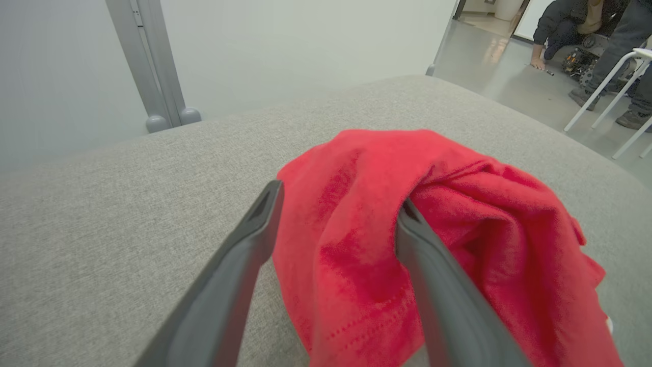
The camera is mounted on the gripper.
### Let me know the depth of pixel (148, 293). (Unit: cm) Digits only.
14.2

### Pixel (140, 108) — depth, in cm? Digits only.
49.1

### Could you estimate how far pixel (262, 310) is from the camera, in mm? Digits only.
142

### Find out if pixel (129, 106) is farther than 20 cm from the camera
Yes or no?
Yes.

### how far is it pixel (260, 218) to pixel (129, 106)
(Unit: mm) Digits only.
559

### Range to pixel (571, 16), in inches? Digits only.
102.0

